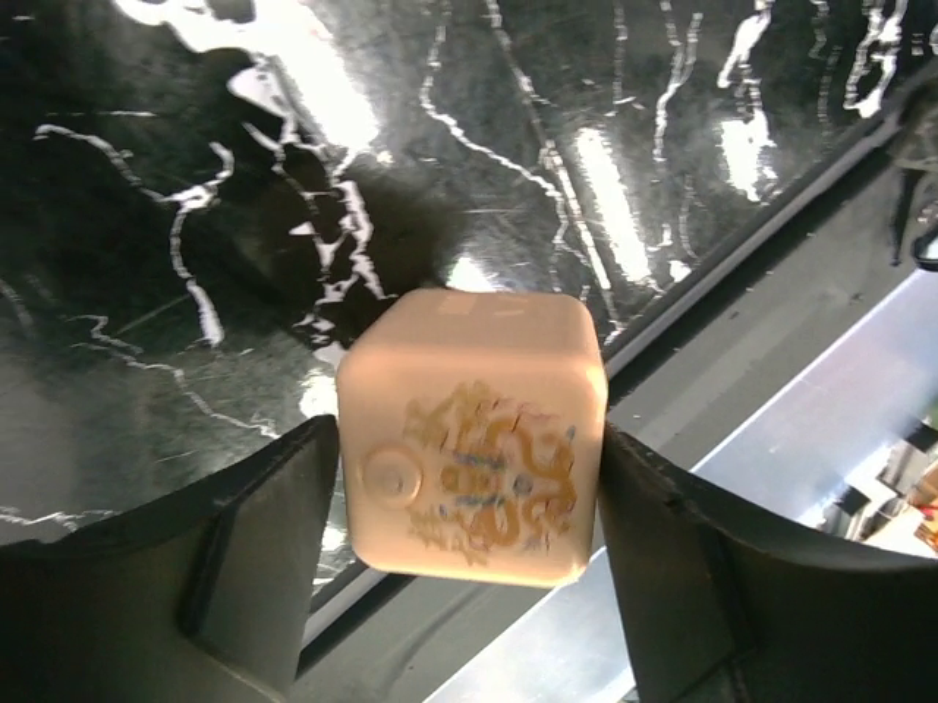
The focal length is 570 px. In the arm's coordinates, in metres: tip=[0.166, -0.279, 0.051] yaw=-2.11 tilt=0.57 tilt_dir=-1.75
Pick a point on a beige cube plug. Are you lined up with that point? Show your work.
Beige cube plug: at (474, 391)
Going straight down, the gripper lands at: (463, 430)
Error right in the image ≈ -0.008 m
Error up in the image ≈ 0.030 m
Image right, in the arm's axes = (cos(yaw), sin(yaw)) = (cos(-2.11), sin(-2.11)) = (-0.513, -0.858)
Image up, in the arm's axes = (-sin(yaw), cos(yaw)) = (0.858, -0.513)
Move = error right × image right + error up × image up = -0.008 × (-0.513, -0.858) + 0.030 × (0.858, -0.513) = (0.030, -0.009) m
New position = tip + move = (0.166, -0.279) + (0.030, -0.009) = (0.196, -0.288) m
Length of the move = √(0.030² + (-0.009)²) = 0.031 m
Lined up (within 0.02 m)? 0.031 ≥ 0.02, so no
